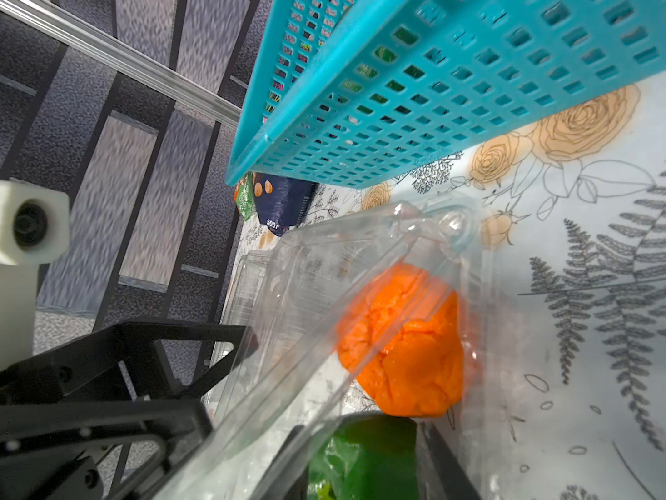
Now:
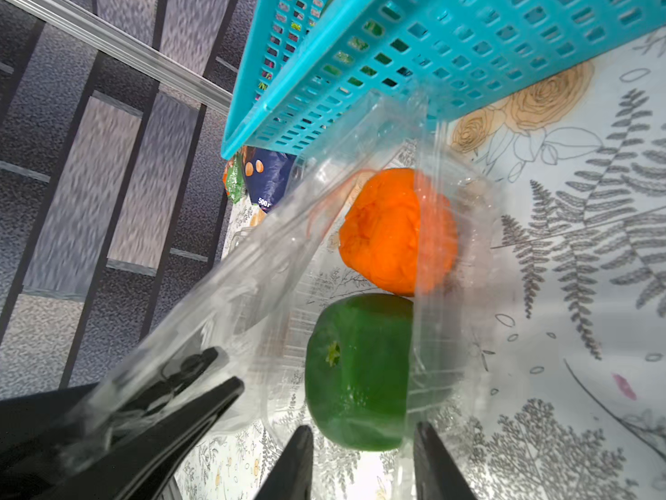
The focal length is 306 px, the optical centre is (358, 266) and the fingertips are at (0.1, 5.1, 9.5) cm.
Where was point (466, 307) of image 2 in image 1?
[490, 360]
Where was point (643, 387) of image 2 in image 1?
out of view
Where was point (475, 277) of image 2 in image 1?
[500, 325]
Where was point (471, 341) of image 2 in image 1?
[496, 401]
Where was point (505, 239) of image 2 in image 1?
[535, 285]
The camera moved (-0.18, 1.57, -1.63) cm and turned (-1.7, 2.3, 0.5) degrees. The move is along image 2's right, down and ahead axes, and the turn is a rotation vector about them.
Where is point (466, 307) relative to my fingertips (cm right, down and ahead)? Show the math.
Same point in image 1: (490, 360)
Lens distortion: small
With the camera's turn undone = (490, 360) rotated by (1.7, -2.3, -0.5) degrees = (475, 348)
Shift in y = 348 - 307 = 41 px
Pixels from centre = 348 - 266 = 82 px
Depth = (focal length · move down - pixels from centre · move ahead) / shift = (306 · 1.57 - 82 · (-1.63)) / 41 = (480.42 - (-133.66)) / 41 = 614.08 / 41 = 15.0 cm
Right of the camera = (x - centre x) · depth / focal length = (466 - 358) · 15.0 / 306 = 5.3 cm
Down from the camera = (y - centre y) · depth / focal length = (307 - 266) · 15.0 / 306 = 2.0 cm
From the fingertips = (right, down, depth) - fingertips = (5.3, 2.0, 15.0) - (0.1, 5.1, 9.5) = (5.2, -3.1, 5.5) cm
Between the fingers? no
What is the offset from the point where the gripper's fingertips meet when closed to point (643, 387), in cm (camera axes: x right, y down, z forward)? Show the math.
Same point in image 1: out of view, so can't triangulate
Estimated depth ≈ 10.2 cm
Right of the camera ≈ 9.5 cm
Down from the camera ≈ 3.8 cm
From the fingertips = (right, down, depth) - fingertips = (9.5, 3.8, 10.2) - (0.1, 5.1, 9.5) = (9.4, -1.3, 0.7) cm
Between the fingers? no
